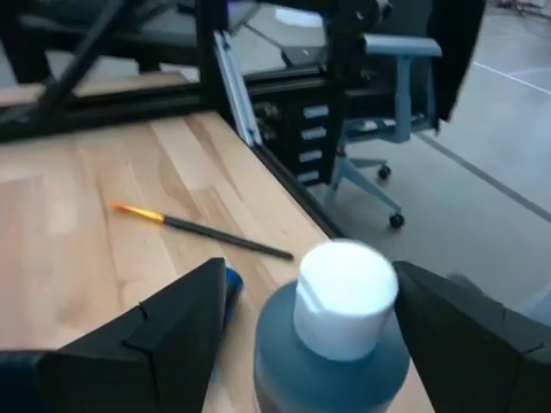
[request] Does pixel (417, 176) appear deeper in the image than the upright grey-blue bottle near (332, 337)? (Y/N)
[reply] Y
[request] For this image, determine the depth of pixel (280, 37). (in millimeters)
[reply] 3493 mm
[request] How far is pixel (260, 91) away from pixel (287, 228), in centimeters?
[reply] 29.5 cm
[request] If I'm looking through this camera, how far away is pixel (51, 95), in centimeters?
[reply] 43.6 cm
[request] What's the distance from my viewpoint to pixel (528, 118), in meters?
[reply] 2.920 m
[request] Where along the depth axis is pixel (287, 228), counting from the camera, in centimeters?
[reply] 35.6 cm
